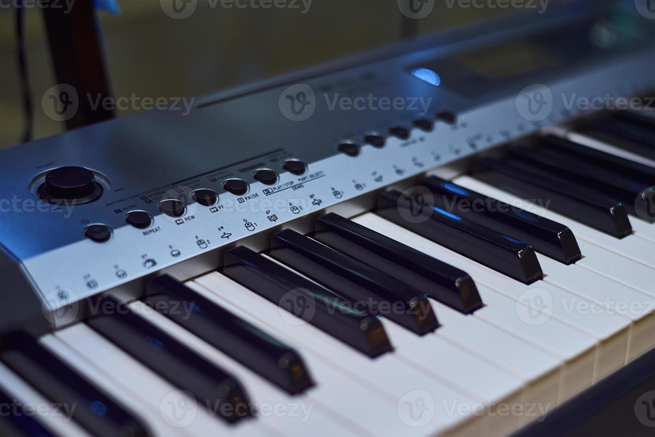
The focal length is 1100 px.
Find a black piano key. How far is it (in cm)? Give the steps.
Location: (401, 262)
Edge pixels: (317, 220), (481, 302)
Size in pixels = √((481 - 317)² + (302 - 220)²) = 183 px
Real size ≈ 8.0 cm
Depth = focal length × real size / size in pixels = 1100 × 8.0 / 183 = 48.1 cm
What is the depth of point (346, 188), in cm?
51.8
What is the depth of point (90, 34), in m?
0.555
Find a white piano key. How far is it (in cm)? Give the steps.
Location: (530, 295)
Edge pixels: (362, 215), (627, 347)
Size in pixels = √((627 - 362)² + (347 - 215)²) = 296 px
Real size ≈ 12.5 cm
Depth = focal length × real size / size in pixels = 1100 × 12.5 / 296 = 46.5 cm
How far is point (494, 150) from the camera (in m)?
0.586
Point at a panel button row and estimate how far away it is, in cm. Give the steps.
Location: (395, 132)
Edge pixels: (339, 150), (454, 115)
Size in pixels = √((454 - 339)² + (150 - 115)²) = 120 px
Real size ≈ 6.2 cm
Depth = focal length × real size / size in pixels = 1100 × 6.2 / 120 = 56.8 cm
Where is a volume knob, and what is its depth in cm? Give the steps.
Location: (71, 185)
Edge pixels: (41, 186), (99, 184)
Size in pixels = √((99 - 41)² + (186 - 184)²) = 58 px
Real size ≈ 2.5 cm
Depth = focal length × real size / size in pixels = 1100 × 2.5 / 58 = 47.4 cm
